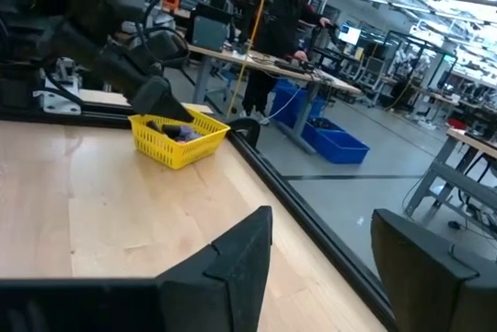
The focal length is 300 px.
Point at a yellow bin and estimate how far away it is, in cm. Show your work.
Position in the image: (175, 153)
Endpoints: (136, 145), (227, 131)
Span in the image = √((227 − 136)² + (145 − 131)²) = 92 px
Actual span ≈ 16.0 cm
Depth = focal length × actual span ÷ span in the image = 300 × 16.0 ÷ 92 = 52.2 cm
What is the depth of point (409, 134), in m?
4.930
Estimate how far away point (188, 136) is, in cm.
56.2
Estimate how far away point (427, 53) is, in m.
4.752
